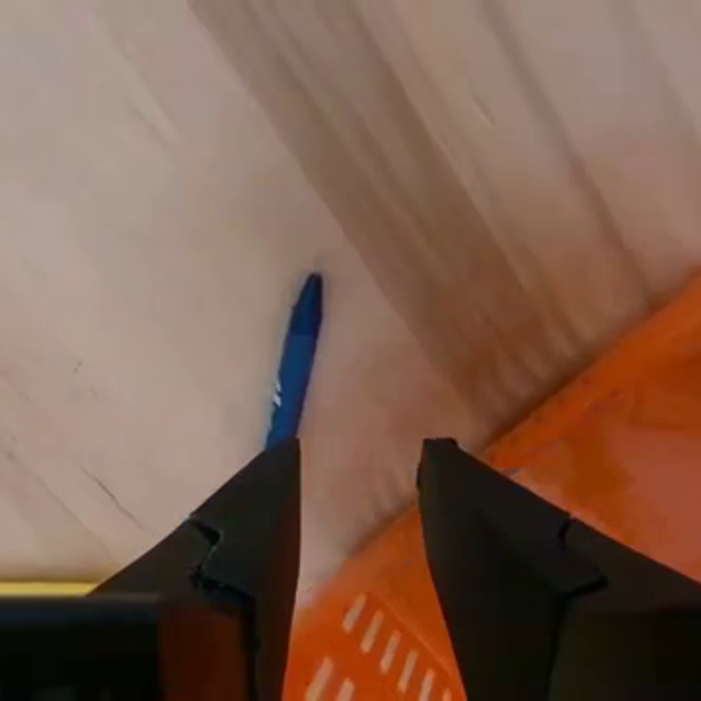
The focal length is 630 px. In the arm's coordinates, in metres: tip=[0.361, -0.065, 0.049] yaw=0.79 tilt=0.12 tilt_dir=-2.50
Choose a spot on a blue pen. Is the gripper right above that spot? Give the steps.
Blue pen: at (304, 314)
Going straight down, the gripper lands at: (375, 360)
Offset right in the picture: about -0.017 m
Offset up in the picture: about 0.013 m
Picture right, in the arm's axes = (cos(yaw), sin(yaw)) = (cos(0.79), sin(0.79)) = (0.704, 0.710)
Picture up, in the arm's axes = (-sin(yaw), cos(yaw)) = (-0.710, 0.704)
Move = offset right * picture right + offset up * picture up = -0.017 * (0.704, 0.710) + 0.013 * (-0.710, 0.704) = (-0.021, -0.003) m
Target = tip + move = (0.361, -0.065) + (-0.021, -0.003) = (0.340, -0.068) m
Length of the move = sqrt((-0.021)^2 + (-0.003)^2) = 0.021 m
Lined up (within 0.02 m)? 0.021 >= 0.02, so no
